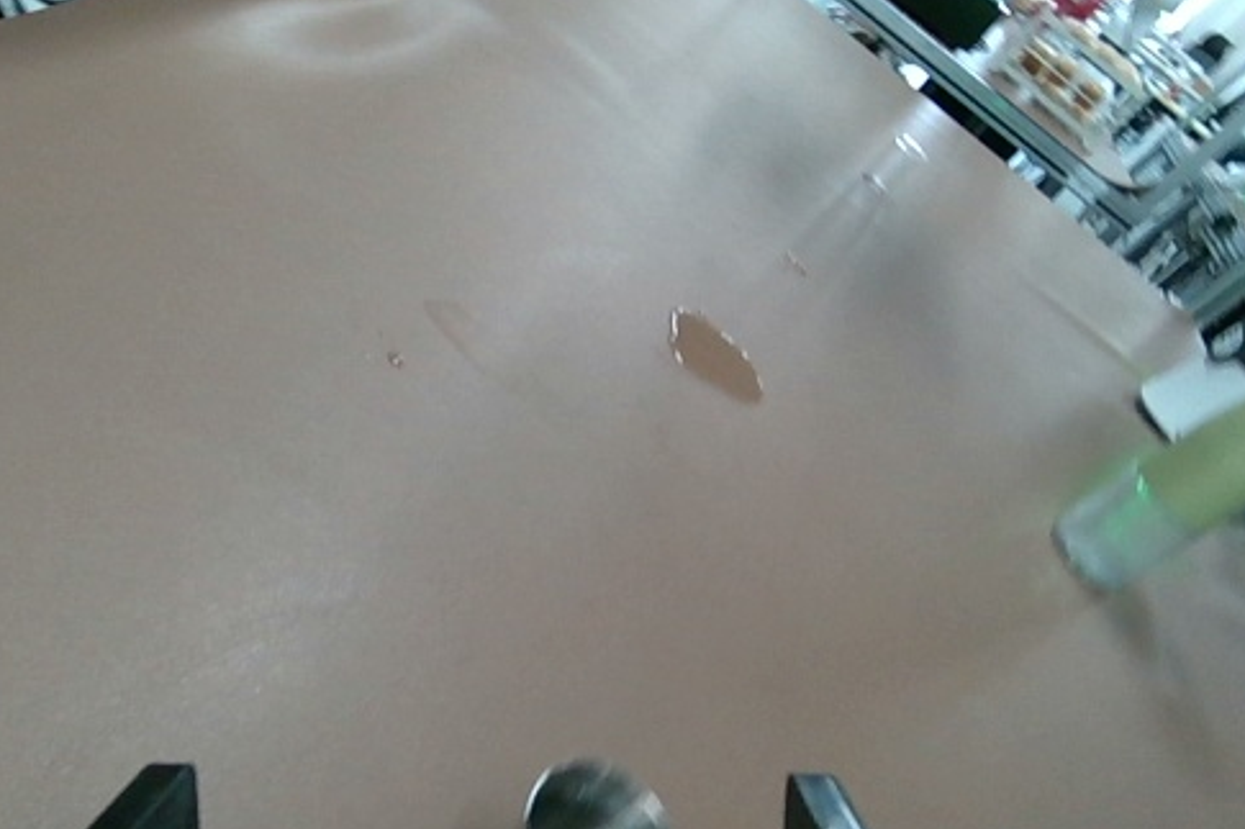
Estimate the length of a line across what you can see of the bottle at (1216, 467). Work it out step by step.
Physical size ≈ 6.9 cm
Endpoints: (1194, 432), (1244, 512)
Size in pixels = √((1244 - 1194)² + (512 - 432)²) = 94 px
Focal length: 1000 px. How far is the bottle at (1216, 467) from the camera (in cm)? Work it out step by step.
Distance = focal length × physical size / size in pixels = 1000 × 6.9 / 94 = 73.4 cm
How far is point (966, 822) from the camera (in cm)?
53.5
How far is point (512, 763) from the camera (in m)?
0.405
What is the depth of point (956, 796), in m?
0.546
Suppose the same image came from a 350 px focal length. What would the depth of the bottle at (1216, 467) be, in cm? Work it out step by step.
Distance = focal length × physical size / size in pixels = 350 × 6.9 / 94 = 25.7 cm
